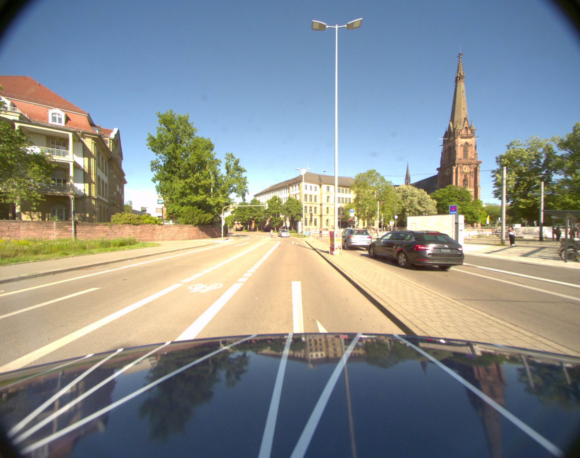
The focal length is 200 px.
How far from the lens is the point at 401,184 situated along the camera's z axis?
2722 inches

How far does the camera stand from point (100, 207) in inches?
1307

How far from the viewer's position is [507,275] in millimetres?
7521

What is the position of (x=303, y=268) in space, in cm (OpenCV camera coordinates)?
(54, 158, 877)

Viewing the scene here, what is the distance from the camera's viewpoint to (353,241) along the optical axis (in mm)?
14184

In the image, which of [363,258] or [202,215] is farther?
[202,215]

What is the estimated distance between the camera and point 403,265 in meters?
7.77

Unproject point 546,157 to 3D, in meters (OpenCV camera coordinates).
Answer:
(50.47, -14.51, 40.23)

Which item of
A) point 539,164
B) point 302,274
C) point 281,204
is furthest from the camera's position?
point 281,204

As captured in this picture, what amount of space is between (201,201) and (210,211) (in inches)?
119

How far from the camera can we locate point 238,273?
7868mm

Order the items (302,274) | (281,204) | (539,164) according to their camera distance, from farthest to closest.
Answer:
(281,204) → (539,164) → (302,274)

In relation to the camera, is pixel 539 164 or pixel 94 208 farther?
pixel 539 164

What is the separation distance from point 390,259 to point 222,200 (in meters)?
28.5

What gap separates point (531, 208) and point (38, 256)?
70407 millimetres

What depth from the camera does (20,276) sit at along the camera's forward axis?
755cm

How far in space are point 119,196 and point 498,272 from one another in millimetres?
63194

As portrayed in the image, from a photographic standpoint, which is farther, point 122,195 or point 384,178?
point 384,178

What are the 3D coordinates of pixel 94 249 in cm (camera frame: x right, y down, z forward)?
(-1402, 132, 1448)

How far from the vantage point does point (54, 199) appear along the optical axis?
91.0ft

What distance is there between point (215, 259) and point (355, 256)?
832 centimetres

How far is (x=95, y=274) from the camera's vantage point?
8568mm

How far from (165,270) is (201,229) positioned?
25.4 meters
